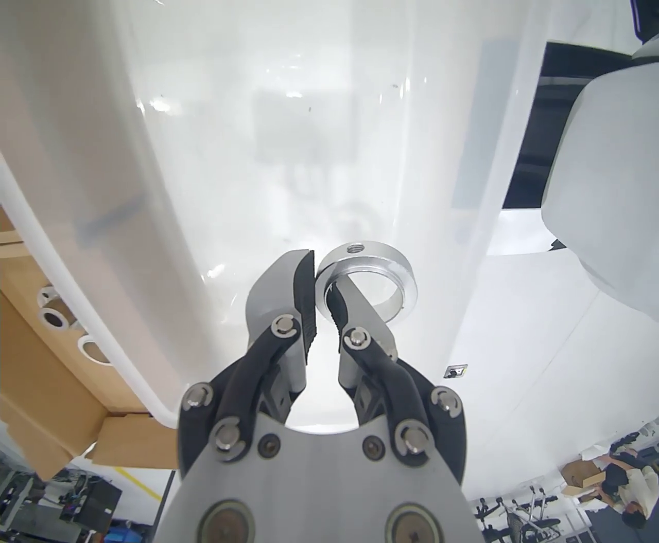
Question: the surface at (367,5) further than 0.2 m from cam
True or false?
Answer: false

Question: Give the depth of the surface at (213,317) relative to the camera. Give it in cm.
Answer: Maybe 23.6 cm.

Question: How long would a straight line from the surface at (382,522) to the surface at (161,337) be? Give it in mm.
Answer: ~178 mm

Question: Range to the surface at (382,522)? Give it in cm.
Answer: I'd estimate 4.7 cm.

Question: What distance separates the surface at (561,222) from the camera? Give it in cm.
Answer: It's 21.4 cm away.

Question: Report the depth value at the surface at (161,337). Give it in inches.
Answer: It's roughly 6.8 in from the lens.

